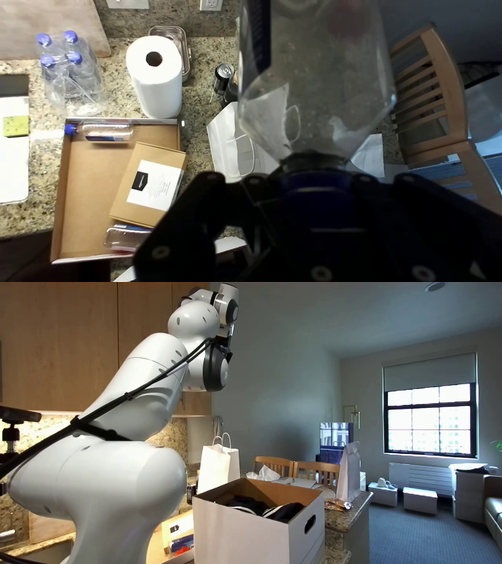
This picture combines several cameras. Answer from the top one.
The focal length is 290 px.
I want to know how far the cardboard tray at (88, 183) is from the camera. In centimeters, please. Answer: Roughly 85.0 cm
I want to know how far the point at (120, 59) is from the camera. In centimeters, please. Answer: Roughly 98.2 cm
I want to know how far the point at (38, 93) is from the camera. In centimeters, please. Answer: Roughly 88.9 cm
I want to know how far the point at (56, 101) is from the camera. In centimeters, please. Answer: Roughly 81.4 cm
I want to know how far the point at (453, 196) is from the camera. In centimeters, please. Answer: Roughly 11.2 cm
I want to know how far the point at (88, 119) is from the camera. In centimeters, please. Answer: Roughly 87.0 cm
